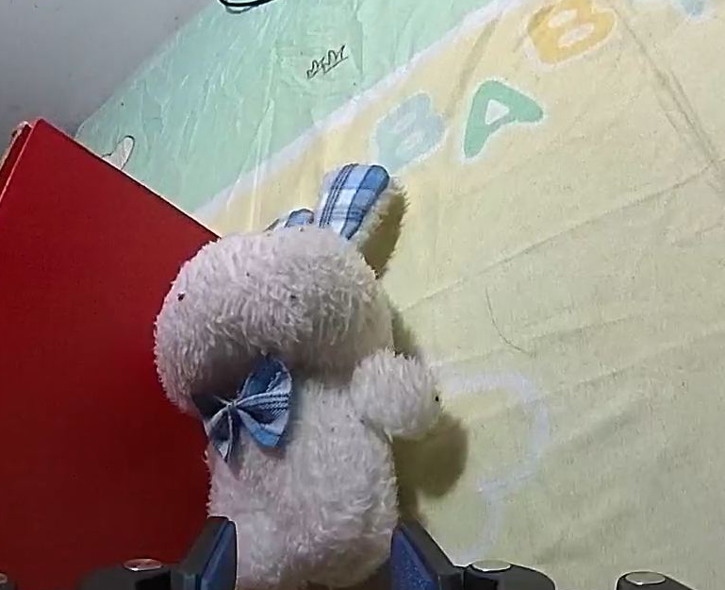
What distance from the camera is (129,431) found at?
23.6 centimetres

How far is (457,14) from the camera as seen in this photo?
1.064ft

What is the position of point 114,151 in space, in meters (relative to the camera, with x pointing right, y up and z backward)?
(-0.221, 0.132, -0.599)

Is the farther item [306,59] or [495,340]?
[306,59]

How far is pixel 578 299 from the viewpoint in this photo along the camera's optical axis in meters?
0.206

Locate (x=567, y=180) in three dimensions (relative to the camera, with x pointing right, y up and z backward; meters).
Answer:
(0.070, 0.040, -0.232)

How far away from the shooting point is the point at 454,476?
0.674ft

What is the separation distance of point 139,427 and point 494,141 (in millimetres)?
170

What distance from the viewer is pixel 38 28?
0.636 metres

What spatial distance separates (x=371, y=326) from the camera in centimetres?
21.5

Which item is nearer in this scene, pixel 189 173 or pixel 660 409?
pixel 660 409

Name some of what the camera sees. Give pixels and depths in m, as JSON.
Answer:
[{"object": "white plush bunny", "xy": [300, 399], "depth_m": 0.205}, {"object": "red box", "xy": [55, 410], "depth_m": 0.214}]

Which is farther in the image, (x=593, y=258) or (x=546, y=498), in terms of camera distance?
(x=593, y=258)

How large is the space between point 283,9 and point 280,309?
35.3 cm

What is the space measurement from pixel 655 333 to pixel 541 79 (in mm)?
125

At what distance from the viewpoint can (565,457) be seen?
185mm

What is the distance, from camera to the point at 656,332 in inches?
7.23

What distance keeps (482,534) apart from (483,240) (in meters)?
0.103
